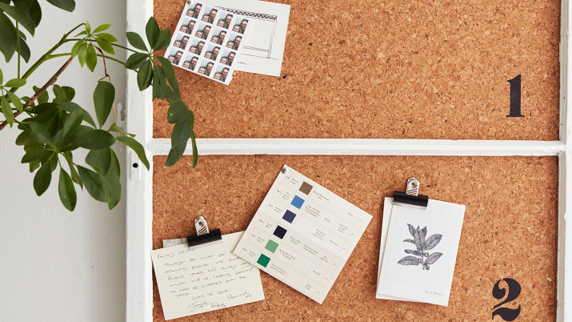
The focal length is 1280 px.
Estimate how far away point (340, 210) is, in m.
1.743
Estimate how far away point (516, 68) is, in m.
1.740
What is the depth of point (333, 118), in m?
1.738
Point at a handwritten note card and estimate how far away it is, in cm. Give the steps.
Position in the image: (203, 276)
Edges: (155, 275), (260, 279)
Apparent size = sqrt((260 - 155)^2 + (279 - 275)^2) = 105 px
True size ≈ 14.4 cm
Distance = focal length * true size / apparent size = 1280 * 14.4 / 105 = 175.5 cm
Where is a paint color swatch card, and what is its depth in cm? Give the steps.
Position in the image: (302, 234)
Edges: (272, 184), (332, 285)
Apparent size = sqrt((332 - 272)^2 + (285 - 184)^2) = 117 px
True size ≈ 16.0 cm
Distance = focal length * true size / apparent size = 1280 * 16.0 / 117 = 175.0 cm
